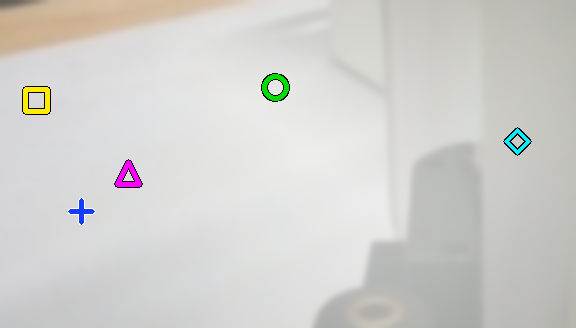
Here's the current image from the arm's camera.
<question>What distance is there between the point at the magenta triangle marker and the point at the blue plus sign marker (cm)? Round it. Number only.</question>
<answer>3</answer>
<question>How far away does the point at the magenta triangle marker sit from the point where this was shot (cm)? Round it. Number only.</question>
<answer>33</answer>
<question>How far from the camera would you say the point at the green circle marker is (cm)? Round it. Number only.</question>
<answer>39</answer>
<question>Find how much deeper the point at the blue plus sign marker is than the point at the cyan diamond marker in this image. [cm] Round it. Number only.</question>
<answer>24</answer>
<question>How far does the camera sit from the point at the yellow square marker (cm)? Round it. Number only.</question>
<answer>37</answer>
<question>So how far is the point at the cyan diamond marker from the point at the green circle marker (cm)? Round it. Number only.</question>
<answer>33</answer>
